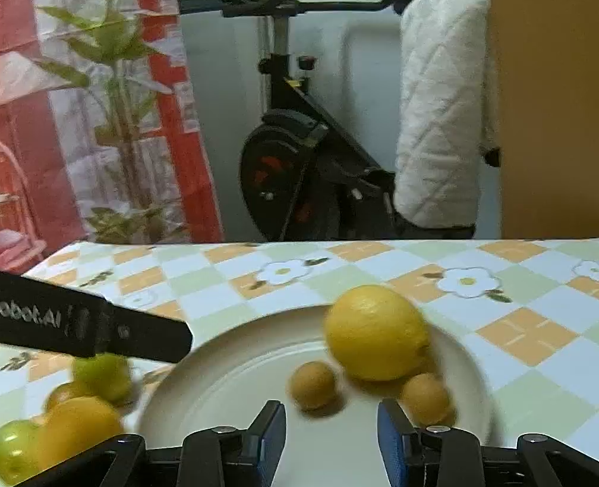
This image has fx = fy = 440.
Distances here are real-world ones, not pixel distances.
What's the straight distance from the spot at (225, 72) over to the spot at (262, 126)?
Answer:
about 36 cm
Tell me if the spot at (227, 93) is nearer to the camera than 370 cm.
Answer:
yes
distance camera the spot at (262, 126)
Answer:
about 138 cm
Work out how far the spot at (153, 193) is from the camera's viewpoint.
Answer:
about 114 cm
